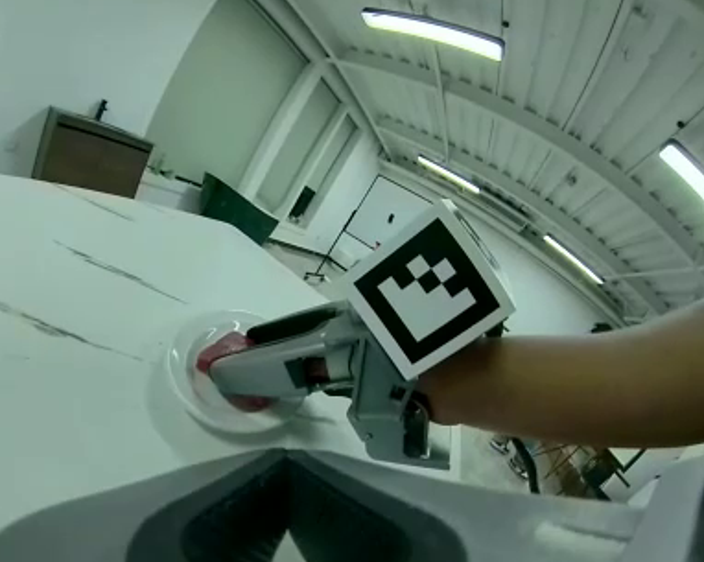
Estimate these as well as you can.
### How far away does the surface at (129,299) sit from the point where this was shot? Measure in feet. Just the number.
0.7

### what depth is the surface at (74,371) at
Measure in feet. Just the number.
0.4

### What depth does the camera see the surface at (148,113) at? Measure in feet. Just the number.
6.3

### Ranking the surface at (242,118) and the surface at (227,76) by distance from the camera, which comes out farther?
surface at (242,118)

